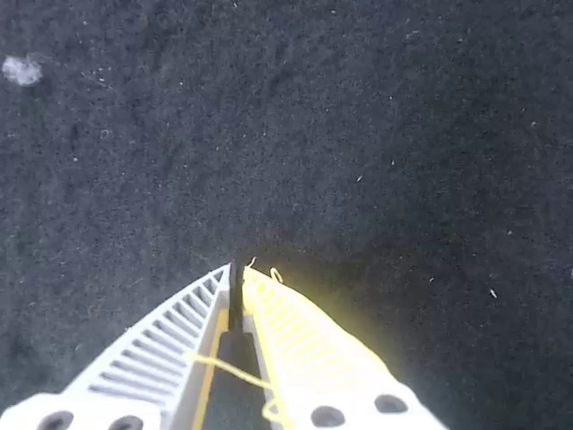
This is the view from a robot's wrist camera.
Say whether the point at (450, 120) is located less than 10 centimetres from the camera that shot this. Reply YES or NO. NO
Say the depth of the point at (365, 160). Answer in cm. Roughly 14.7 centimetres from the viewpoint.
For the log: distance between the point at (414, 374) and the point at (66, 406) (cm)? Roughly 11.4 centimetres.
